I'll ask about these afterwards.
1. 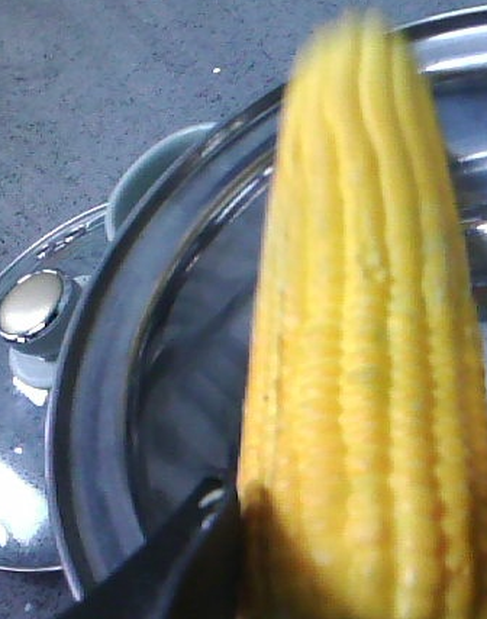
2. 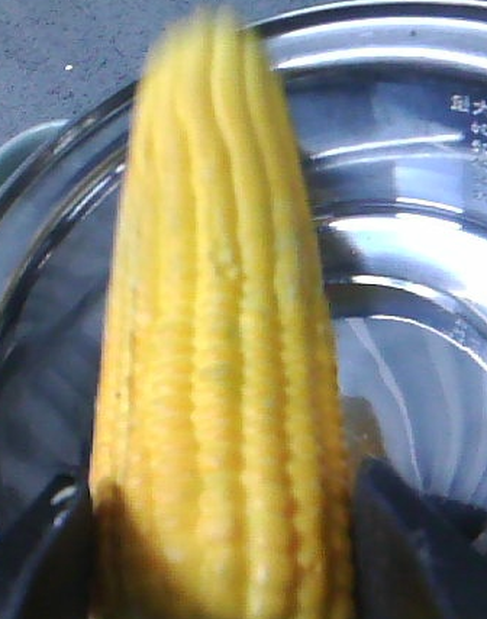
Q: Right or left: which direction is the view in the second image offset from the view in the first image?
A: Right
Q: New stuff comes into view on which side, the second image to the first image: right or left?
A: Left
